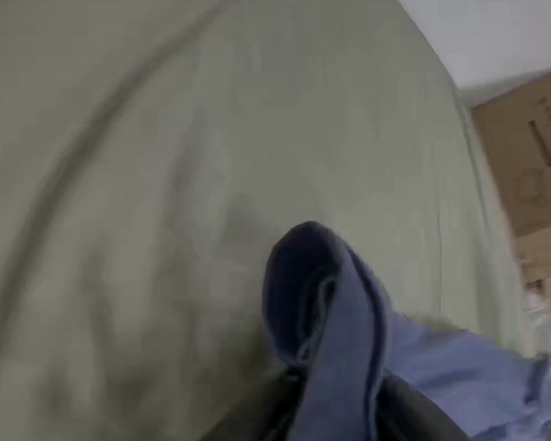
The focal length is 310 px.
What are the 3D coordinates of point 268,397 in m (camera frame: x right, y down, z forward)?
(-0.004, 0.049, 0.076)

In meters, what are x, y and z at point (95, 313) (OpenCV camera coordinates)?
(-0.052, 0.025, 0.077)

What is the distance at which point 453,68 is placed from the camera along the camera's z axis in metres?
0.89

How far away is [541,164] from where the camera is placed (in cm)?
72.3

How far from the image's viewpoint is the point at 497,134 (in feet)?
2.94

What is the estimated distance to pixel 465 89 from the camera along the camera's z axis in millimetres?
947

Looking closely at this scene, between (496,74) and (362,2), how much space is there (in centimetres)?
88.2

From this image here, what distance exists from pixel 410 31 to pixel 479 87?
616 millimetres

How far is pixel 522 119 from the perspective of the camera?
82.4cm

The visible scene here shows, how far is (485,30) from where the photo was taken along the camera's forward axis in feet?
2.37

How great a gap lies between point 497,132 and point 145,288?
122.7 centimetres

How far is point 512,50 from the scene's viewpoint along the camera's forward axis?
0.74 meters

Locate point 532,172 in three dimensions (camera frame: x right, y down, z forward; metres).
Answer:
(0.813, -0.165, 0.741)

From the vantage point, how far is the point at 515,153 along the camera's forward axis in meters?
0.81

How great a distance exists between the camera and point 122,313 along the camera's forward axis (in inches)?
3.22
